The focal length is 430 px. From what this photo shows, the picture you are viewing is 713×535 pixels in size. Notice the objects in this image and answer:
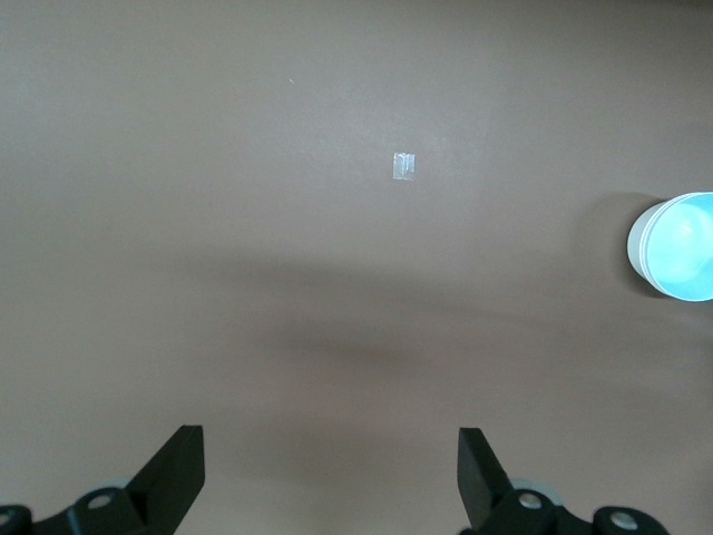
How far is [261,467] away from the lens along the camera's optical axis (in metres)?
0.578

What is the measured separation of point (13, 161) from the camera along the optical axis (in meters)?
0.516

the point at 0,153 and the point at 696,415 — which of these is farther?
the point at 696,415

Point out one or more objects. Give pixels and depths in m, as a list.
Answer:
- stacked bowls [679, 249]: 0.510 m

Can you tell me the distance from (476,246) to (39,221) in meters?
0.538

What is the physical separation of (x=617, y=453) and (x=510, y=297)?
0.260 meters

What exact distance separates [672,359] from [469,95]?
1.368 ft

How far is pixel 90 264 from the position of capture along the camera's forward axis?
53.6 cm

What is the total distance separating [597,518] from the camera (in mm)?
97

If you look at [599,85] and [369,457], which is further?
[369,457]

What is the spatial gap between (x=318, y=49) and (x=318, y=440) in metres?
0.483

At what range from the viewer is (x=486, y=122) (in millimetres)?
499

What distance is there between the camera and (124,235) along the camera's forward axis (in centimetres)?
52.9

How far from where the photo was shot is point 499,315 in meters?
0.537

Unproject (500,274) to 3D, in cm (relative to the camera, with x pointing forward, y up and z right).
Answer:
(52.9, -0.3, 17.2)

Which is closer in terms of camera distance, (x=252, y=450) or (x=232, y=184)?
(x=232, y=184)

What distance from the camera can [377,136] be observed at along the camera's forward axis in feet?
1.655

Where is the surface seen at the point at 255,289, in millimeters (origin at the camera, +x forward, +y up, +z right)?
(537, -21, -130)
